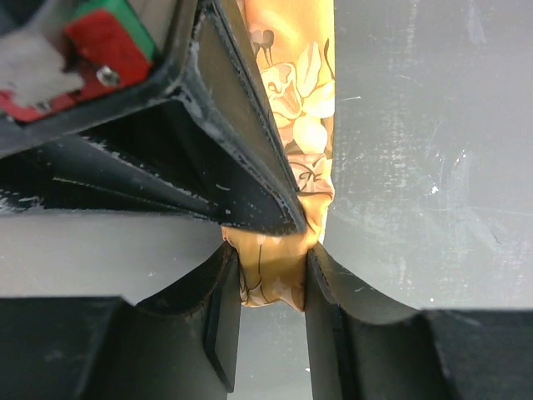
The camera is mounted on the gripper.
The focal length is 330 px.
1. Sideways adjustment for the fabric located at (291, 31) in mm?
6 mm right.
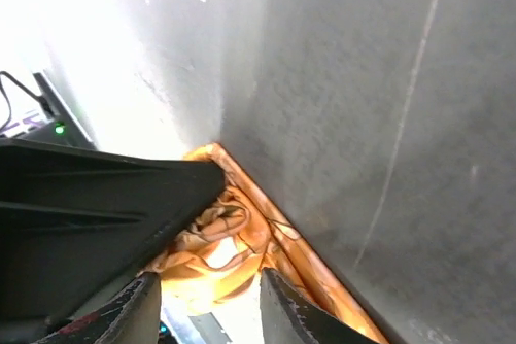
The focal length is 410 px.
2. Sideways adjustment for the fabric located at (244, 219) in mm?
12 mm right.
